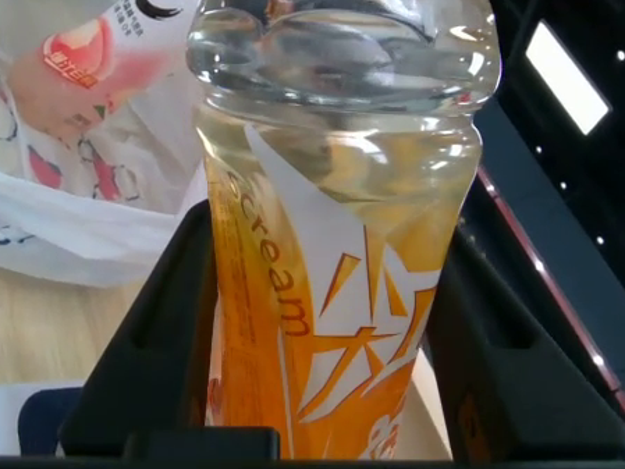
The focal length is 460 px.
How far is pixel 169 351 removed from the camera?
0.250 feet

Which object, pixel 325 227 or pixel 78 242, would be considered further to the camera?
pixel 78 242

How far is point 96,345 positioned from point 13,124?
0.525ft

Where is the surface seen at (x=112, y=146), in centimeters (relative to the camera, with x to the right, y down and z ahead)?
(-19.0, -8.3, 42.0)

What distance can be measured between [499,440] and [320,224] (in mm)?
44

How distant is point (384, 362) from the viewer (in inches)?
3.62

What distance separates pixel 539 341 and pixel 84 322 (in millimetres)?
267

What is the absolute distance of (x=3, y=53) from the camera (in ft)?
1.024

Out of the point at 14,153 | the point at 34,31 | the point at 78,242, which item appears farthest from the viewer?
the point at 34,31

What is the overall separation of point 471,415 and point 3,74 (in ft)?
1.176

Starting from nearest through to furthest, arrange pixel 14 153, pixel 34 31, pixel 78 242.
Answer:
1. pixel 78 242
2. pixel 14 153
3. pixel 34 31

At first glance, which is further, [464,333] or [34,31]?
[34,31]

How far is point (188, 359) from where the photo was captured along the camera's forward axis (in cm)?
7.5

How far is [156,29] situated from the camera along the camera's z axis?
29.5 centimetres

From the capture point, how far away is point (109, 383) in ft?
0.227

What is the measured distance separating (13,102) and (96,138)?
3.96 inches

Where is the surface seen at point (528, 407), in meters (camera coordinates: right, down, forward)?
(0.032, 0.026, 0.071)

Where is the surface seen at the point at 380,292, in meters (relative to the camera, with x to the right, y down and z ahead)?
(0.012, 0.011, 0.086)

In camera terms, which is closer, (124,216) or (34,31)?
(124,216)

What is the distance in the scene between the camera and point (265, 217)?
3.24 inches

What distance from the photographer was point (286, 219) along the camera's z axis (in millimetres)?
81

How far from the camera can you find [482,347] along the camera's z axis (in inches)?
3.19
